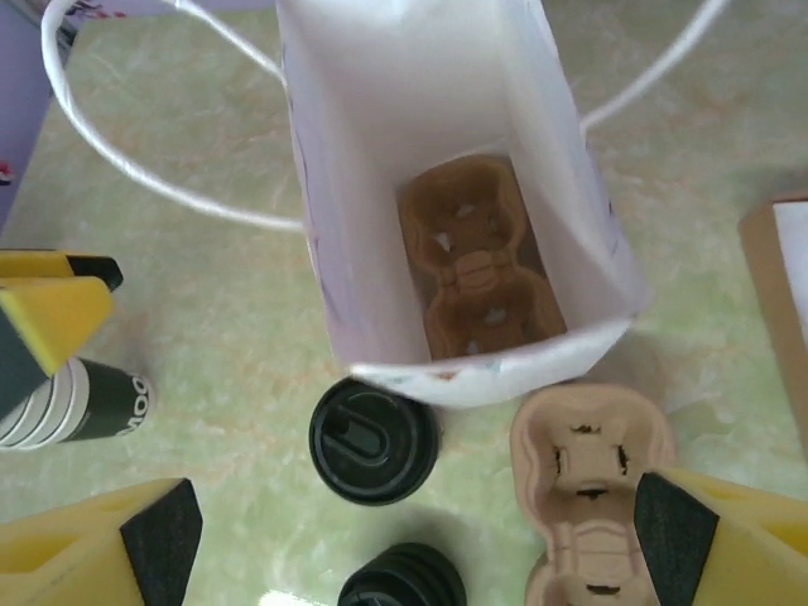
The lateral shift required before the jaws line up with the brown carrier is 59 millimeters right.
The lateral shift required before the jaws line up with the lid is 23 millimeters left.
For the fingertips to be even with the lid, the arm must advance 184 millimeters.
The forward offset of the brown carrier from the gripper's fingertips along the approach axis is 324 millimeters.
